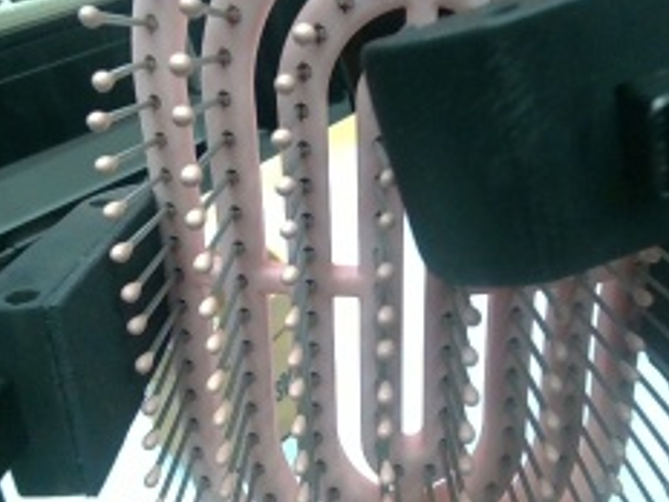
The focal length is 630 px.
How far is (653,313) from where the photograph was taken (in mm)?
92

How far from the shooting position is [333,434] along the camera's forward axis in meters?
0.10

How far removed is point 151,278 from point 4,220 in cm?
171.9

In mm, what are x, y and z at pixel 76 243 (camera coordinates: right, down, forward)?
(-34, -1, 85)

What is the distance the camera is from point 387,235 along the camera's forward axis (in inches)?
3.58

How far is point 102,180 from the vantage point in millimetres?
1750

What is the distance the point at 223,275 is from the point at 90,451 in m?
0.03

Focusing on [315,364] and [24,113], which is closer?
[315,364]

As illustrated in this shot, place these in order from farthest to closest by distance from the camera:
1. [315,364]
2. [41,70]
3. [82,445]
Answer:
1. [41,70]
2. [315,364]
3. [82,445]

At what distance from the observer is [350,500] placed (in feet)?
0.35

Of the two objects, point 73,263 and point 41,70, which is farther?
point 41,70

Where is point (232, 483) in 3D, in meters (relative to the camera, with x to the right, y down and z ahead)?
(-0.017, 0.039, 0.103)

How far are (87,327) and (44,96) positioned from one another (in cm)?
171.3

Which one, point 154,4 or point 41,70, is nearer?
point 154,4

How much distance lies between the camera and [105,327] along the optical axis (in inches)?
3.22

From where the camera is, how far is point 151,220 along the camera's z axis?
0.09 meters

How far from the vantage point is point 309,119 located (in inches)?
3.51

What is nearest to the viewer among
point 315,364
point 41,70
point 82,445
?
point 82,445

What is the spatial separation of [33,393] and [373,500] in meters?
0.06

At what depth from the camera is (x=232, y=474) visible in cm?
10.3

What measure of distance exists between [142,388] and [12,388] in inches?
0.82

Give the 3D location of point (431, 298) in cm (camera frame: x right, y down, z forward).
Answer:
(1.5, 0.7, 9.6)
